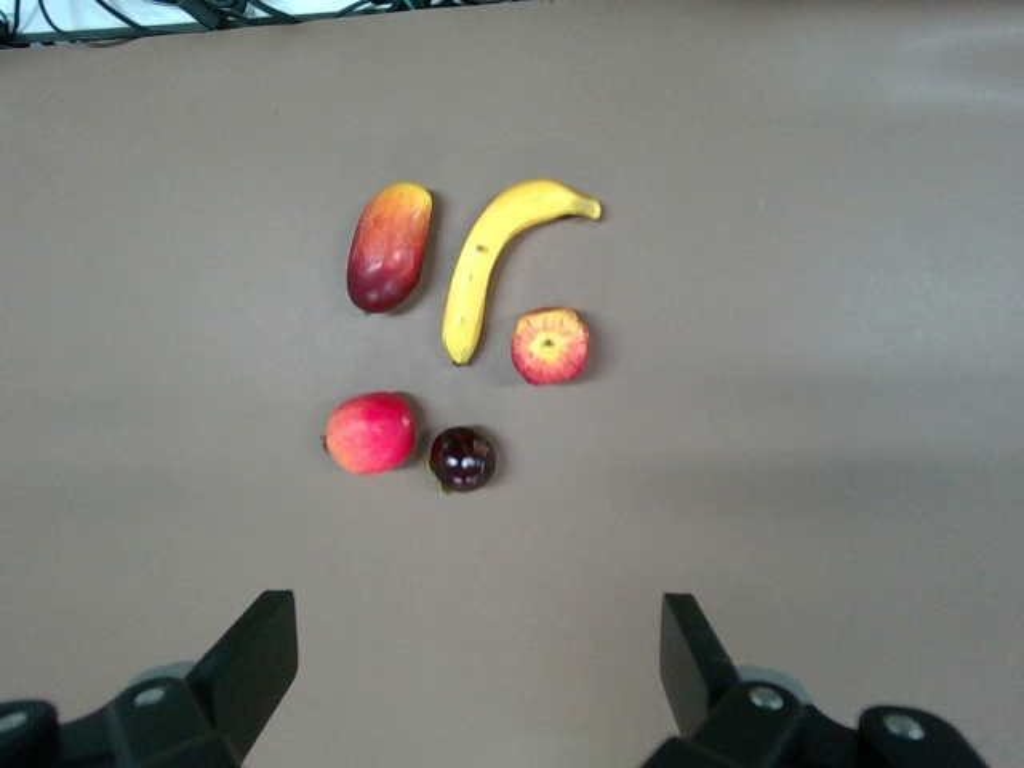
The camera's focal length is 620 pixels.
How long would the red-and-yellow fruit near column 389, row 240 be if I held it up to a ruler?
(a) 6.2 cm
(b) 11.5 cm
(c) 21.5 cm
b
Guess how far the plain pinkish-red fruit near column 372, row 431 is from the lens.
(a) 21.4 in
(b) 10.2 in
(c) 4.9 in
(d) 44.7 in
a
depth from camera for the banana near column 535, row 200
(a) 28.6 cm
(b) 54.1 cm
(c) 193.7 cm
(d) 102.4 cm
b
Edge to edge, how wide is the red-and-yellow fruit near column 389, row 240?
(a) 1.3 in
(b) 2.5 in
b
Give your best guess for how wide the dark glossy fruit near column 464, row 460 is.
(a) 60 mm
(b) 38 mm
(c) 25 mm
a
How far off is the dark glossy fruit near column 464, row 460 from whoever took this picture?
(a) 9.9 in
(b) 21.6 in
b
